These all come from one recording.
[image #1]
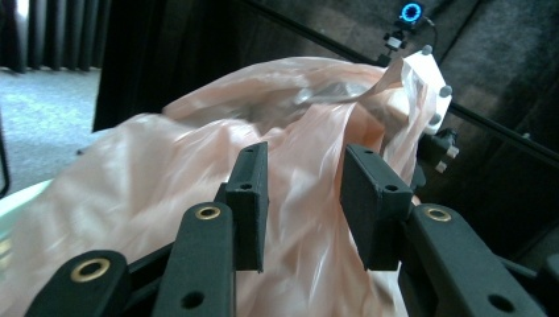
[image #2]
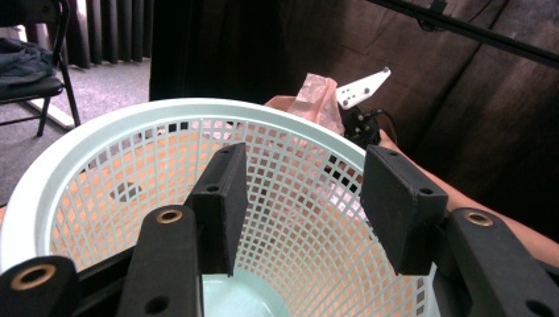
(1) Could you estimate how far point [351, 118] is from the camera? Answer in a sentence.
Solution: From the lens, point [351, 118] is about 0.37 m away.
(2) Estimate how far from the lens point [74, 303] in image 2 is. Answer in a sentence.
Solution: The depth of point [74, 303] in image 2 is 0.05 m.
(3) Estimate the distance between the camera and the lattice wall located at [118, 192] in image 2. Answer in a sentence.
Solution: Looking through the camera, the lattice wall located at [118, 192] in image 2 is about 0.23 m away.
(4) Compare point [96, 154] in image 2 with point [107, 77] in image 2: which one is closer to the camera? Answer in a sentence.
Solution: Between point [96, 154] in image 2 and point [107, 77] in image 2, the one more in the foreground is point [96, 154] in image 2.
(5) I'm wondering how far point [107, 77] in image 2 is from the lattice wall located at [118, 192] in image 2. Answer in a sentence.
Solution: distance from the lattice wall located at [118, 192] in image 2 to point [107, 77] in image 2 is roughly 2.26 m
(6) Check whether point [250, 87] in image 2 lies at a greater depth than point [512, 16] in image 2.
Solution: Yes.
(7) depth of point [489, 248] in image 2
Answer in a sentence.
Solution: Looking through the camera, point [489, 248] in image 2 is about 0.06 m away.
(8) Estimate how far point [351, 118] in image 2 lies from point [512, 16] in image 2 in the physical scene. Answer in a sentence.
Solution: Point [351, 118] in image 2 lies at a distance from point [512, 16] in image 2 of about 0.98 m.
